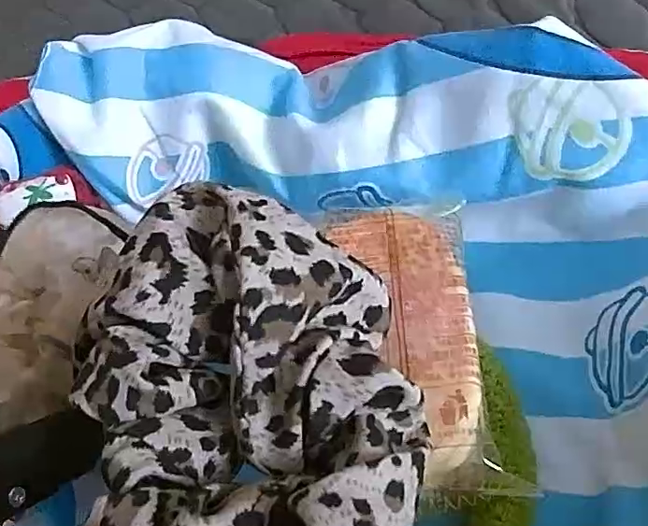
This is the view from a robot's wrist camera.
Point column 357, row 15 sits 17.9 inches from the camera.
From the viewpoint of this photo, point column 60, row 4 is 18.4 inches away.
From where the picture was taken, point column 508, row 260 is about 6.9 inches away.
